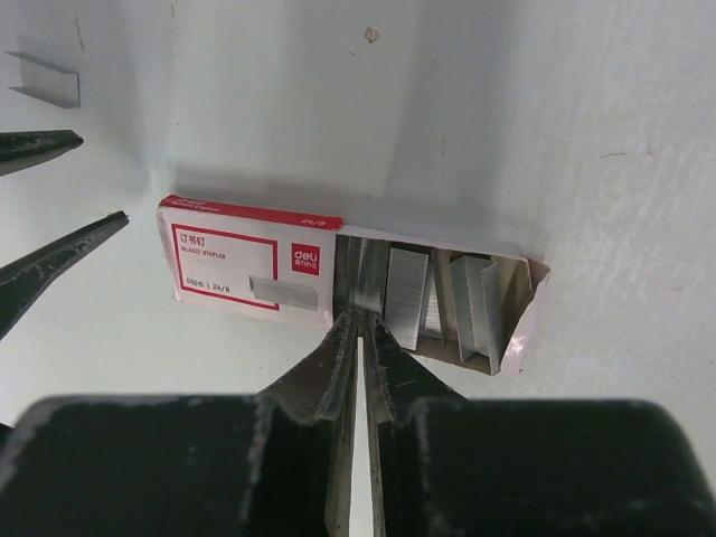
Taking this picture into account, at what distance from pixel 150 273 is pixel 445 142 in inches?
5.03

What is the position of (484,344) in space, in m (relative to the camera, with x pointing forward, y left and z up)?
(0.136, -0.038, -0.022)

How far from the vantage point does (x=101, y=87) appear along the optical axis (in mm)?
149

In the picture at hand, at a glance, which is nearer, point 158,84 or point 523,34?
point 523,34

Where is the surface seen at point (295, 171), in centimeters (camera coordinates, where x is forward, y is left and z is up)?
(14.0, 2.1, 3.2)

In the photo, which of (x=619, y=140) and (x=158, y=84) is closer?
(x=619, y=140)

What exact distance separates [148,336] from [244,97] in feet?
0.38

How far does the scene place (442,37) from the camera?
0.11 m

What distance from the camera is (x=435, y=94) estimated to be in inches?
4.66

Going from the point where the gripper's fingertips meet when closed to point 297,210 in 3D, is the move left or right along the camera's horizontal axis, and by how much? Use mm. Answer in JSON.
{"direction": "left", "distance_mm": 21}

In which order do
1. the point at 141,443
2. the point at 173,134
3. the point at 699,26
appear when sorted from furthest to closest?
the point at 173,134
the point at 699,26
the point at 141,443

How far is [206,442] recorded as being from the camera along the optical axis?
3.2cm

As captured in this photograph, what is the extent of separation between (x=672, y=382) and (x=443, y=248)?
8.1 cm

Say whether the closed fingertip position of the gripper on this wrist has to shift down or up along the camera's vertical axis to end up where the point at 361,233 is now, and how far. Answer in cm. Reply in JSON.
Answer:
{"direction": "up", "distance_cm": 2.9}

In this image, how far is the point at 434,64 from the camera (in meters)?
0.12

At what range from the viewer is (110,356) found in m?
0.21

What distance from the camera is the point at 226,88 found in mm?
135

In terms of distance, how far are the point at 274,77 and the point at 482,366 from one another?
11.0 centimetres

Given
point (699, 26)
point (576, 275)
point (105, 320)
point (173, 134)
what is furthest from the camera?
point (105, 320)

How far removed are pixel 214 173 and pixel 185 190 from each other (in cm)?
1.5

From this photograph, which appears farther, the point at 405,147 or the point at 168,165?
the point at 168,165

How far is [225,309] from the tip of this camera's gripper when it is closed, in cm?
5.0

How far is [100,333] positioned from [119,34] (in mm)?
131

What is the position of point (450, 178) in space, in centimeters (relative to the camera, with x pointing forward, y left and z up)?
(12.6, -2.5, 2.7)

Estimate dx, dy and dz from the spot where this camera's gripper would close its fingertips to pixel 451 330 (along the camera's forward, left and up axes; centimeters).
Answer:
(-0.9, -2.9, -0.2)

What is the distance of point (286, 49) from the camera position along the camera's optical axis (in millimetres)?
125

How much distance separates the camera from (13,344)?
228 millimetres
